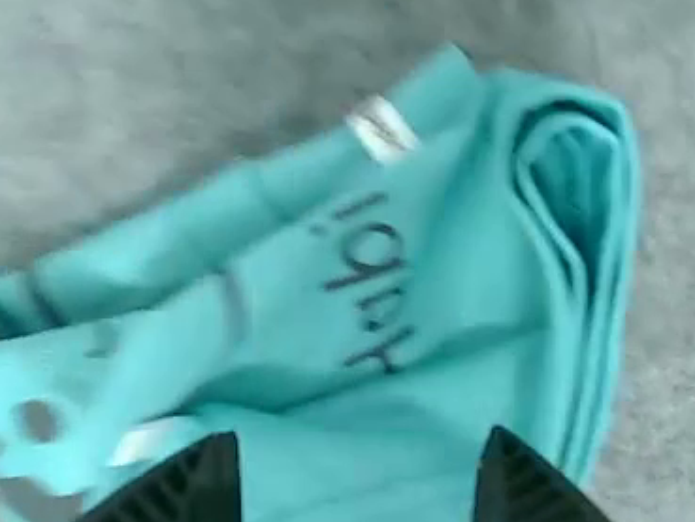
In this picture, how far from the camera is the spot at [439, 440]? Round it. Reply in plain English.
20 cm, roughly.
Camera-to-spot at [356, 419] range? Round it. Reply in plain English.
Maybe 20 cm.
So how far away from us is the spot at [17, 14] in this picture? Round it. Reply in plain English.
20 cm from the camera.
How far does the spot at [255, 16] lie from the point of view of this shot? Round it. Reply in plain English.
It's roughly 21 cm from the lens.
Calculate the distance from the spot at [417, 16] to the spot at [42, 10]. Round it. Reply in plain English.
Somewhere around 9 cm.
